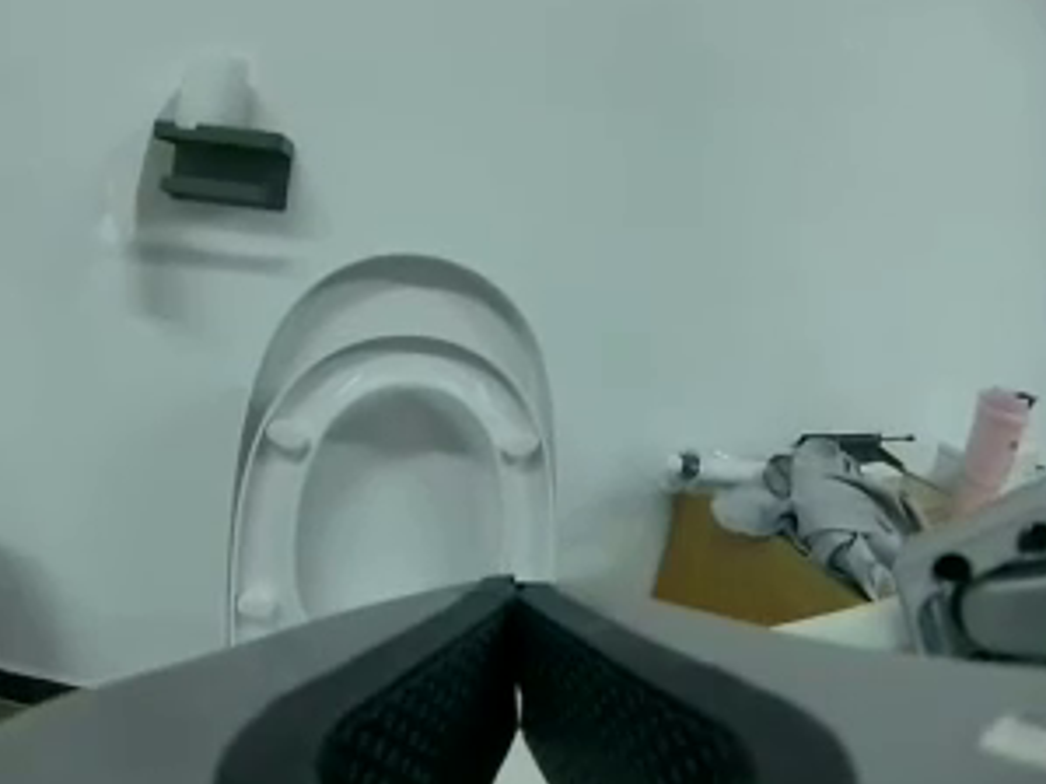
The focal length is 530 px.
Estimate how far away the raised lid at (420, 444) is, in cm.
56.2
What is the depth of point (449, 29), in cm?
73.6
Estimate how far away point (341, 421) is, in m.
0.586
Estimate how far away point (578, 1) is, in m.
0.768
